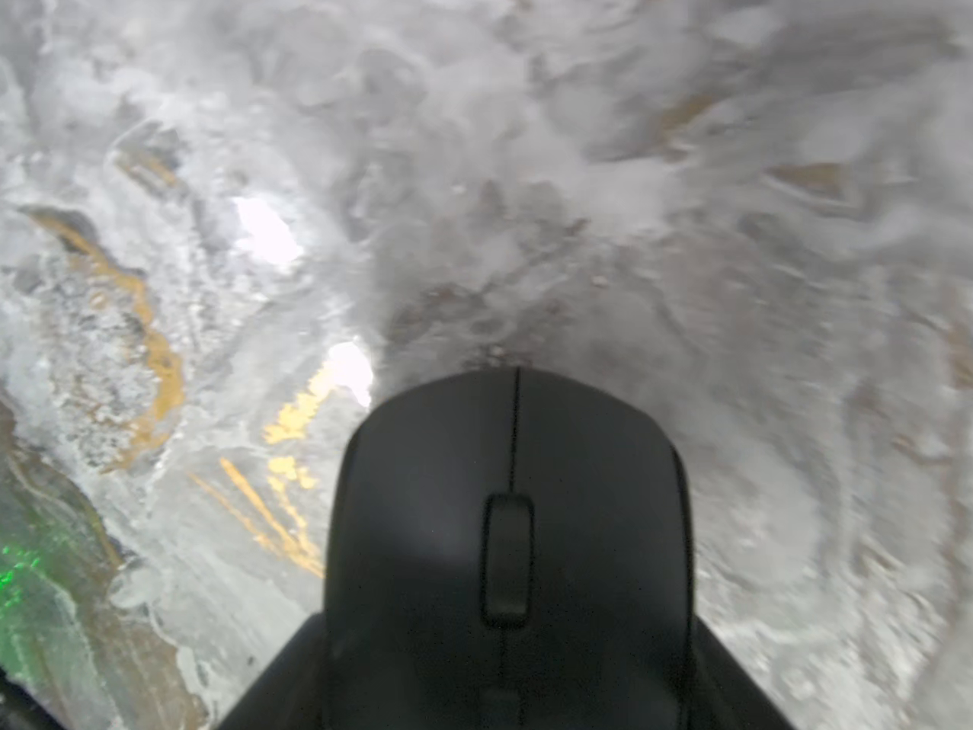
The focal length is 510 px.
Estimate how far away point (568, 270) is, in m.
0.10
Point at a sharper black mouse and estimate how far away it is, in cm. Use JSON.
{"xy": [544, 478], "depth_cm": 7.7}
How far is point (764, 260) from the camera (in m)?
0.10
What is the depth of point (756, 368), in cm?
10.7
